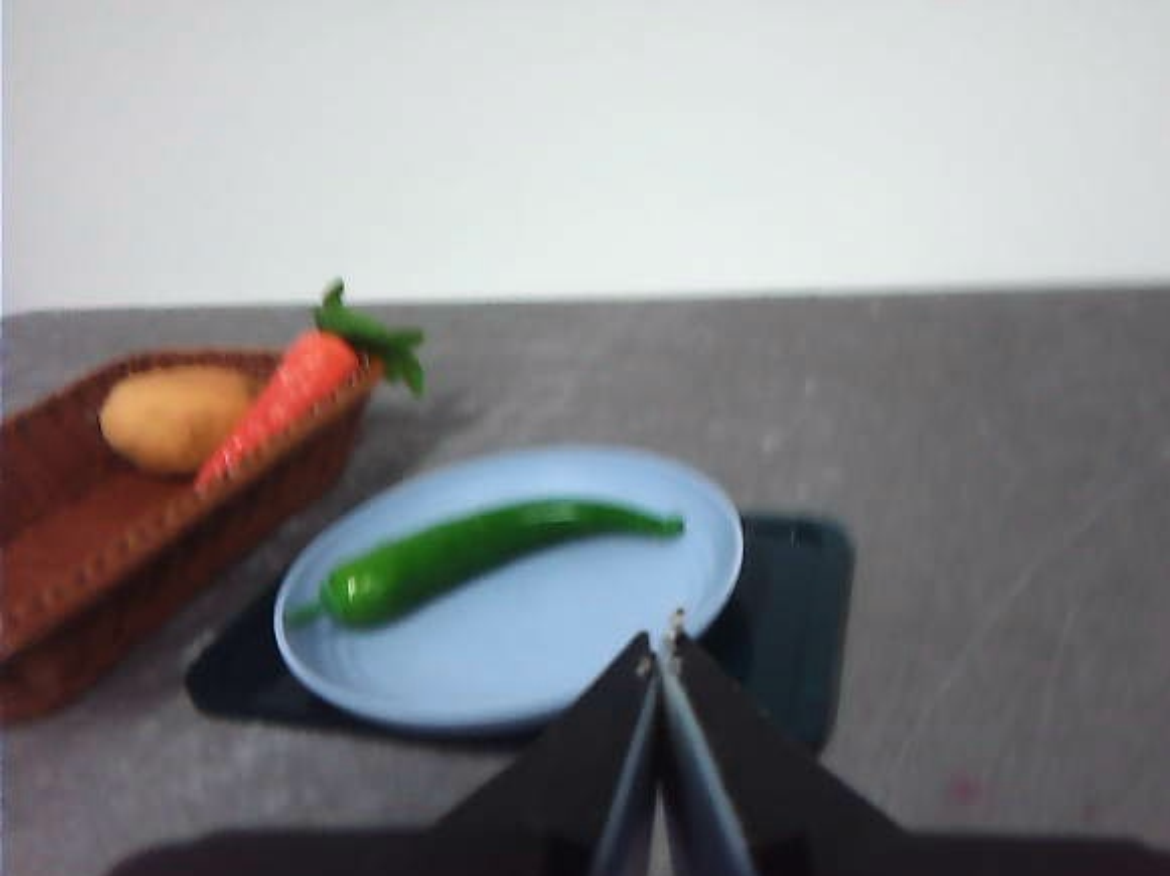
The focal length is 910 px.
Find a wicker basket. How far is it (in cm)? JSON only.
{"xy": [87, 532], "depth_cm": 49.0}
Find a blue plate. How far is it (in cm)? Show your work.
Location: (504, 649)
Opposite edges: (313, 691), (699, 474)
Apparent size = √((699 - 313)² + (691 - 474)²) = 443 px
Physical size ≈ 19.4 cm
Depth = focal length × physical size / apparent size = 910 × 19.4 / 443 = 39.9 cm
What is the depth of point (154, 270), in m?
0.86
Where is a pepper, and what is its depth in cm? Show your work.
Location: (373, 589)
Opposite edges: (317, 601), (631, 507)
Apparent size = √((631 - 317)² + (601 - 507)²) = 328 px
Physical size ≈ 14.5 cm
Depth = focal length × physical size / apparent size = 910 × 14.5 / 328 = 40.2 cm
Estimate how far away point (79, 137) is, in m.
0.80
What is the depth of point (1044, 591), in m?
0.39
